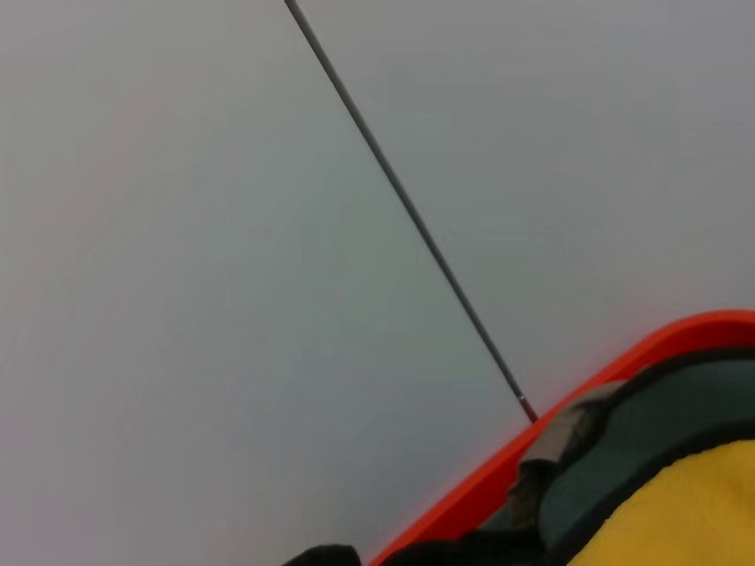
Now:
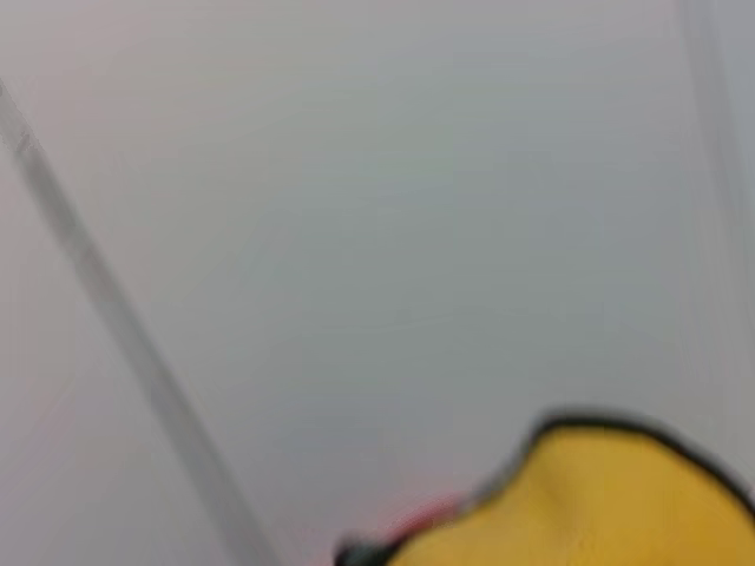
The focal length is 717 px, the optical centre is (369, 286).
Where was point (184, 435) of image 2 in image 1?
[409, 289]
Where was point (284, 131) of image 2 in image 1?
out of view
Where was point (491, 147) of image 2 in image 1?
out of view
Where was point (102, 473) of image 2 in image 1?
[336, 324]
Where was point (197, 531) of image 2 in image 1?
[423, 385]
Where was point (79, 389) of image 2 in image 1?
[313, 240]
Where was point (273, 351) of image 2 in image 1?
[493, 201]
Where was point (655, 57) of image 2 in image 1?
out of view
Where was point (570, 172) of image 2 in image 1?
out of view
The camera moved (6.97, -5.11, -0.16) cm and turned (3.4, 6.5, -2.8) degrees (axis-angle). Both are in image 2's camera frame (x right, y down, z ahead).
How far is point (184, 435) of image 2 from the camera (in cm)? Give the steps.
Same point in image 1: (409, 289)
Lens distortion: small
Without the rotation = (409, 289) rotated by (-3.4, -6.5, 2.8) degrees = (326, 332)
Disparity in x = 326 - 184 = 142 px
Pixels from centre = 326 - 369 = -43 px
Depth = (focal length * move right - pixels from centre * move ahead) / disparity = (717 * 6.97 - (-43) * (-0.16)) / 142 = (4997.49 - 6.88) / 142 = 4990.61 / 142 = 35.1 cm
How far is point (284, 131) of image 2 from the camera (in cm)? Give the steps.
Same point in image 1: out of view, so can't triangulate
Depth ≈ 32.5 cm
